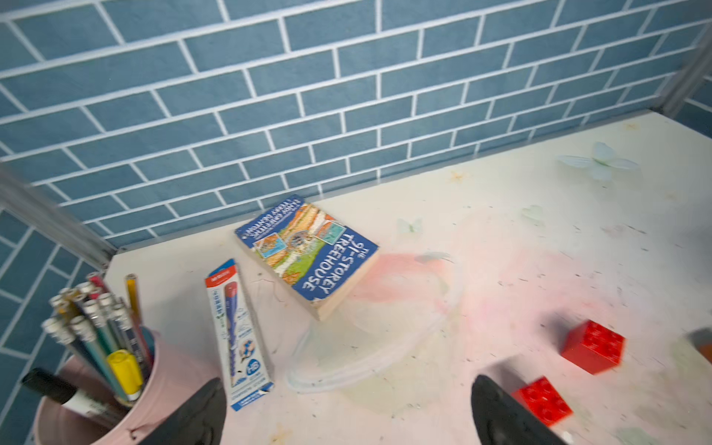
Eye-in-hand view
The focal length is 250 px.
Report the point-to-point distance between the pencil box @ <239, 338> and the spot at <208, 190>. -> approximately 267 mm
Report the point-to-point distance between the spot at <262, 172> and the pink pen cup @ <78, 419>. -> approximately 359 mm
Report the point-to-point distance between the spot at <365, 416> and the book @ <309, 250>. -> approximately 206 mm
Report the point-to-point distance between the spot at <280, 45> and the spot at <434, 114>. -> approximately 270 mm
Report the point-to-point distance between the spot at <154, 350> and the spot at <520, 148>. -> approximately 638 mm
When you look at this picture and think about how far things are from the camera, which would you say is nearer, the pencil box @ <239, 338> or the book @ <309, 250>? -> the pencil box
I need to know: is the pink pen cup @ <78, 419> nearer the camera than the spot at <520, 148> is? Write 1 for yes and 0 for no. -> 1
